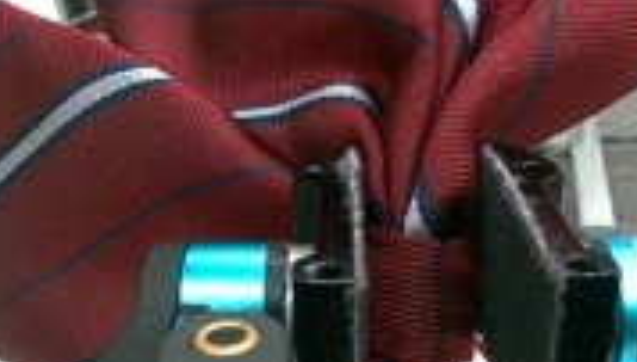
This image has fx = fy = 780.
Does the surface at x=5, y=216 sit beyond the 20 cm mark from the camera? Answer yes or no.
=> No.
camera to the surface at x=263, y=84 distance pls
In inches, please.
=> About 4.6 in.
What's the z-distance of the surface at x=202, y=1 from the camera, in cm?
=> About 11.9 cm.
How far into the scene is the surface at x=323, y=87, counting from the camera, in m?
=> About 0.111 m.
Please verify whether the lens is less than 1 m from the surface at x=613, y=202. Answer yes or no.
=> No.
